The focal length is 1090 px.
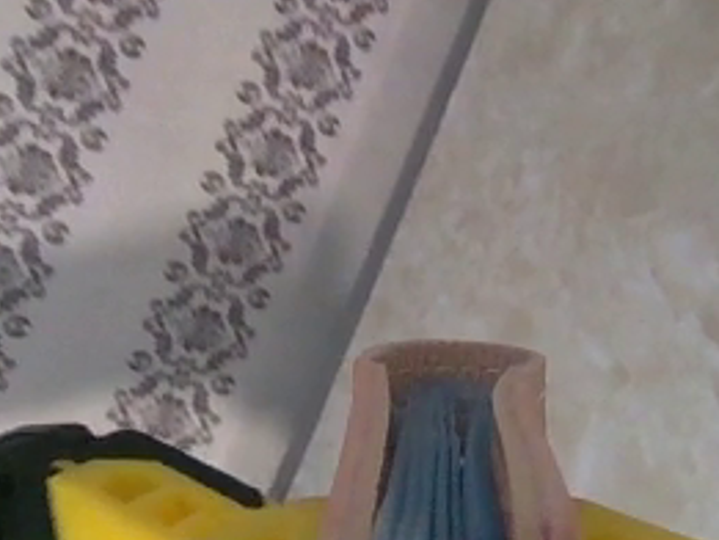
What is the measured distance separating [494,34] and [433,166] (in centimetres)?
8.5

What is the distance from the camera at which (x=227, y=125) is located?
26.43 inches

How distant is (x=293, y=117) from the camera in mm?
683

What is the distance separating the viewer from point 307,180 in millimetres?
698

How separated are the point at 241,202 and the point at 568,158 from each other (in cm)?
24.7

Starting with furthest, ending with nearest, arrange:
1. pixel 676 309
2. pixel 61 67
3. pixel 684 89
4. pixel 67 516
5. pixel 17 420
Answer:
pixel 17 420, pixel 61 67, pixel 684 89, pixel 676 309, pixel 67 516

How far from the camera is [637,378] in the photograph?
42.3 centimetres

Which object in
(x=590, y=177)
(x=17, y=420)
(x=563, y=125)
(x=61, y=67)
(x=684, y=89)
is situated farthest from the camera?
(x=17, y=420)

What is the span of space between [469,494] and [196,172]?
608 mm

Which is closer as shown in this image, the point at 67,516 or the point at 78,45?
the point at 67,516

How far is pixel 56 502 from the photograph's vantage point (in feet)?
0.669

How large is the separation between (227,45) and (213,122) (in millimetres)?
48

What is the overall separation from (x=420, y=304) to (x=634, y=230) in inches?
6.88

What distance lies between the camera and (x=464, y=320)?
552 mm

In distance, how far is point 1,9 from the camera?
60.9 cm

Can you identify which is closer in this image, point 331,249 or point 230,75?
point 230,75

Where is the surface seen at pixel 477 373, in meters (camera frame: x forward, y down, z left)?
(0.100, 0.009, -0.011)

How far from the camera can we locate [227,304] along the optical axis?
701 mm

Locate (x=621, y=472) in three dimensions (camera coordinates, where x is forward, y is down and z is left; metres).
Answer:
(0.417, 0.076, -0.100)

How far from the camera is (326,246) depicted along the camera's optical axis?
2.340 feet

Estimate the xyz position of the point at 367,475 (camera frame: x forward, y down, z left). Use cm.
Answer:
(8.1, 1.5, -0.1)

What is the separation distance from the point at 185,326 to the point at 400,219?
0.501 feet

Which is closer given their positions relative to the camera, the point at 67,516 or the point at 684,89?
the point at 67,516
